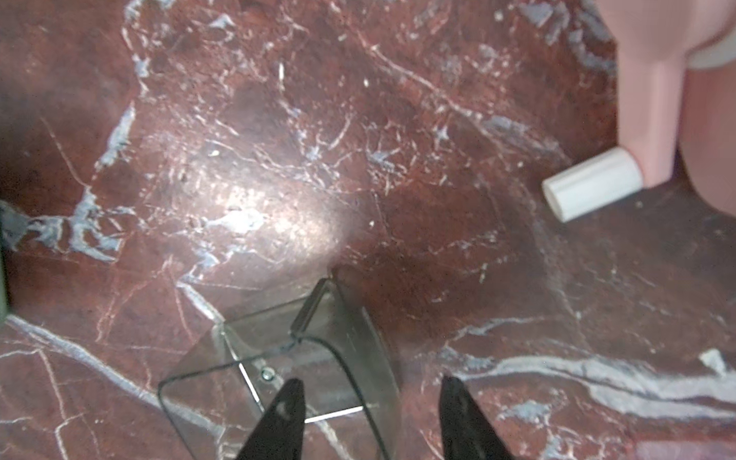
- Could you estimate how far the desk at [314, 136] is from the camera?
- 99 mm from the camera.
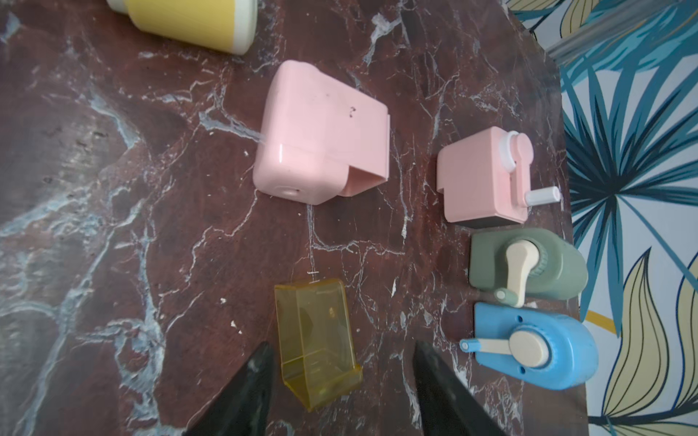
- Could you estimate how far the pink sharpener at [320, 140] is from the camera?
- 136 mm from the camera.
